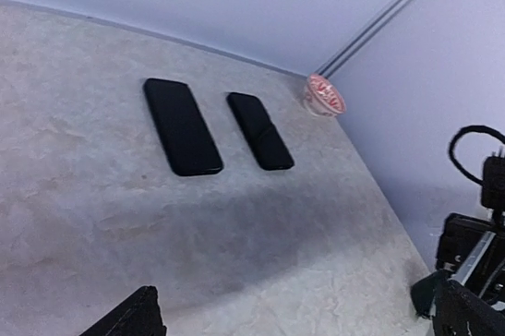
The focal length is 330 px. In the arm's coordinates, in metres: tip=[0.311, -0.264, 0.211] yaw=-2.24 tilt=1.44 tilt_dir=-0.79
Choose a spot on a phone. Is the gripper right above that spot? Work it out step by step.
Phone: at (193, 155)
Spot straight below the gripper: below the image
Gap right in the image ≈ 0.002 m
Gap up in the image ≈ 0.257 m
Image right, in the arm's axes = (cos(yaw), sin(yaw)) = (cos(-2.24), sin(-2.24)) = (-0.620, -0.784)
Image up, in the arm's axes = (-sin(yaw), cos(yaw)) = (0.784, -0.620)
Move = gap right · image right + gap up · image up = 0.002 · (-0.620, -0.784) + 0.257 · (0.784, -0.620) = (0.200, -0.161) m
Target = tip + move = (0.311, -0.264) + (0.200, -0.161) = (0.511, -0.425) m
Distance to move = √(0.200² + (-0.161)²) = 0.257 m
Lined up (within 0.02 m)? 0.257 ≥ 0.02, so no
